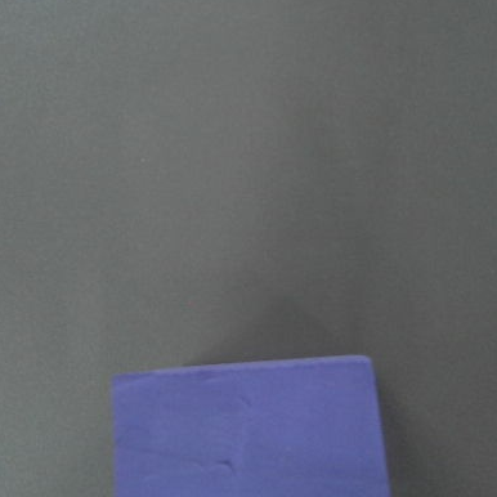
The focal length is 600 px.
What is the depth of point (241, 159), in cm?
21.6
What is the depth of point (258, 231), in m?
0.208
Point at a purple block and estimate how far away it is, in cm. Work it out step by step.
Pixel: (291, 426)
Edge pixels: (115, 426), (380, 426)
Size in pixels = 380 - 115 = 265 px
Physical size: about 6.6 cm
Depth = focal length * physical size / size in pixels = 600 * 6.6 / 265 = 14.9 cm
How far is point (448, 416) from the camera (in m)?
0.181
